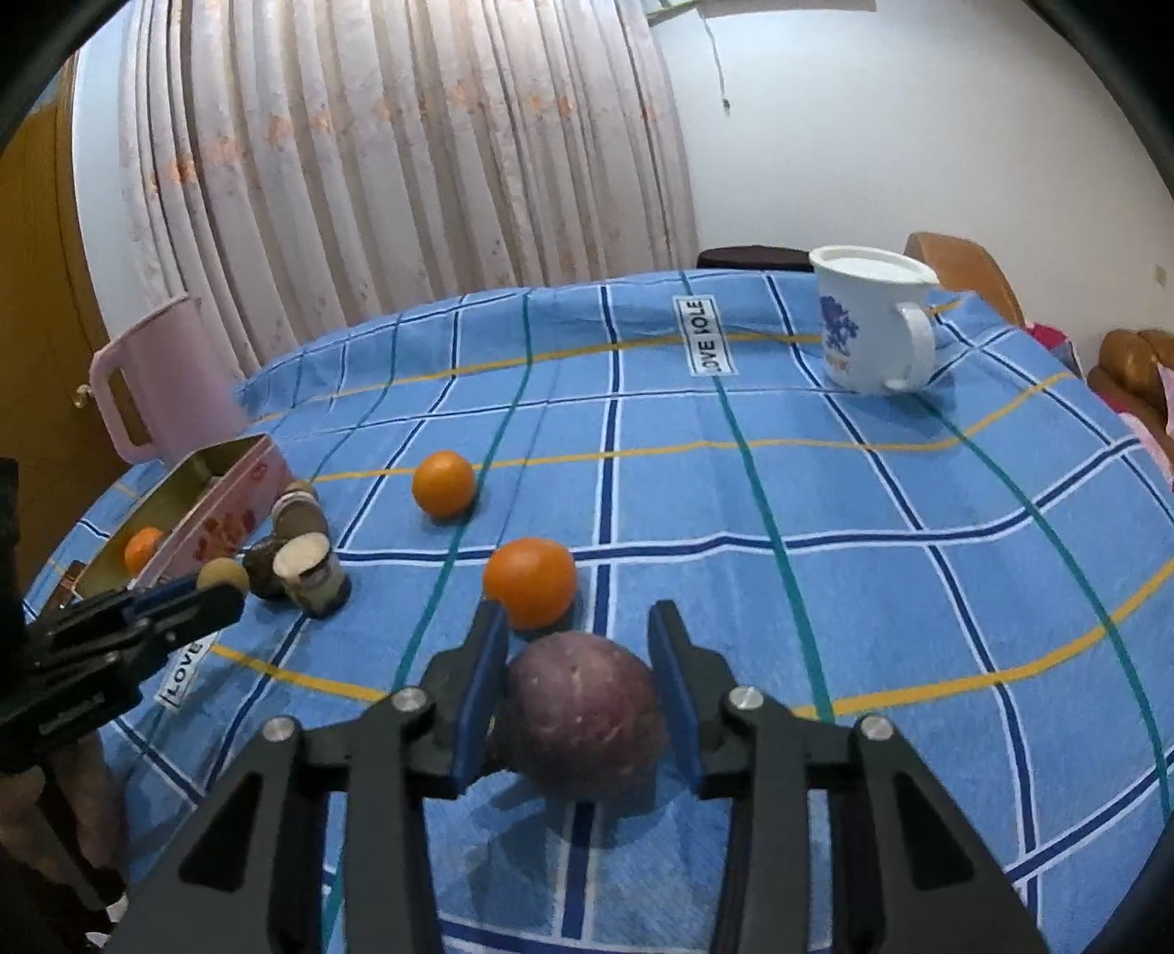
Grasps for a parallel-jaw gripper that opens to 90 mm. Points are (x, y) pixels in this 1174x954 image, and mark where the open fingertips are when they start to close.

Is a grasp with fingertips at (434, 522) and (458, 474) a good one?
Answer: Yes

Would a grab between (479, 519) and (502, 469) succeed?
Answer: No

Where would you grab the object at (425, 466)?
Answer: [[407, 498], [493, 495]]

